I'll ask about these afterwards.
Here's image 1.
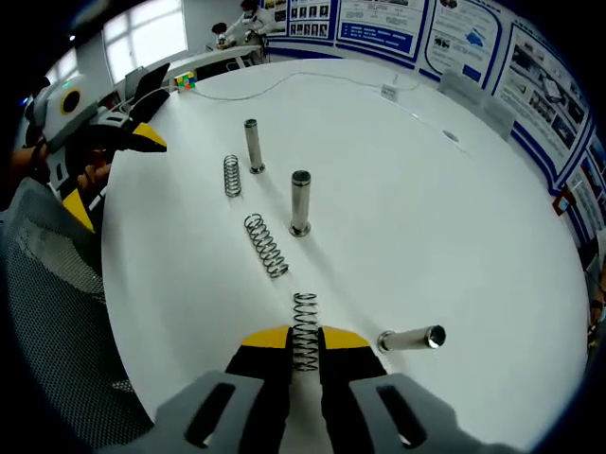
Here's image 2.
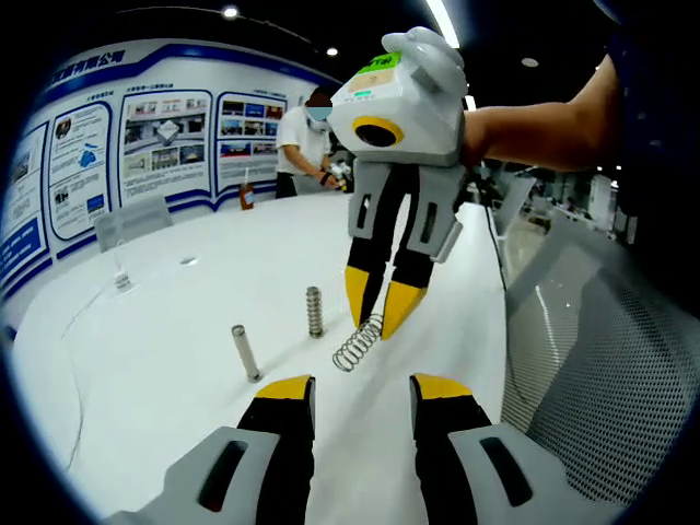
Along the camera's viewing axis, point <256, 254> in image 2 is 46.5 centimeters out.
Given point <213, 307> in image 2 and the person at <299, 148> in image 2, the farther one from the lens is the person at <299, 148> in image 2.
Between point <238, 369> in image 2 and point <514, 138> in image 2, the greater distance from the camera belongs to point <238, 369> in image 2.
